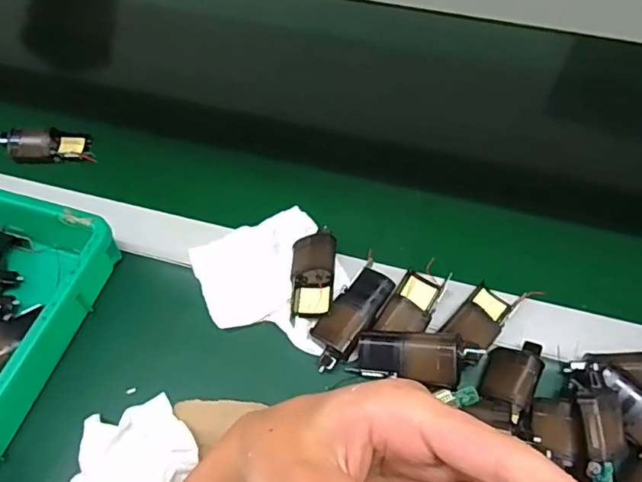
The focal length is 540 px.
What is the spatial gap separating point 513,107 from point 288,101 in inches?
20.70

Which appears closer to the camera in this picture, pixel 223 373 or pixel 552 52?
pixel 223 373

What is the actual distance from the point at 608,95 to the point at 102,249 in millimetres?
702

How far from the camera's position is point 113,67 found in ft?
4.560

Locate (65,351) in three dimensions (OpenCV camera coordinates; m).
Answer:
(-0.211, 0.091, 0.442)

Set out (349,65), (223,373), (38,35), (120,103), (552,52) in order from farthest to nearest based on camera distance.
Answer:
(38,35)
(349,65)
(120,103)
(552,52)
(223,373)

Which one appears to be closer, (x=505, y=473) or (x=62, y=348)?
(x=505, y=473)

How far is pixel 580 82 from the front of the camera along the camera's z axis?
2.567 feet

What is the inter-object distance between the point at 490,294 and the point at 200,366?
252 mm

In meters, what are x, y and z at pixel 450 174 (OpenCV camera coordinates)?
(0.214, -0.111, 0.890)

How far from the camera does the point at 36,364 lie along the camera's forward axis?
398 millimetres

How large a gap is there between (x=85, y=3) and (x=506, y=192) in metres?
1.111

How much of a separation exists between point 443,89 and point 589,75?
0.213m

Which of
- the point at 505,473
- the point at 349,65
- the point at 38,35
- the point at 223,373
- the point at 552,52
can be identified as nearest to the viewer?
the point at 505,473

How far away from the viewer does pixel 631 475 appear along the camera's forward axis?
373 mm

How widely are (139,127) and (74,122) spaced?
128 mm

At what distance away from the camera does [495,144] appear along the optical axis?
855 mm

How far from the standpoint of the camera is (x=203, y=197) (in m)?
1.164

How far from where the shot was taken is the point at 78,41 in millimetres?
1345

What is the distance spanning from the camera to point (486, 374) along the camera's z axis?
418mm

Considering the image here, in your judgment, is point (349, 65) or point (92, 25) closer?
point (349, 65)

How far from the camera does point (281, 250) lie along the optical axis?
1.565 feet

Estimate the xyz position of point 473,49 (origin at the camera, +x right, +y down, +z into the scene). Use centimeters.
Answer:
(23.9, -29.9, 83.7)
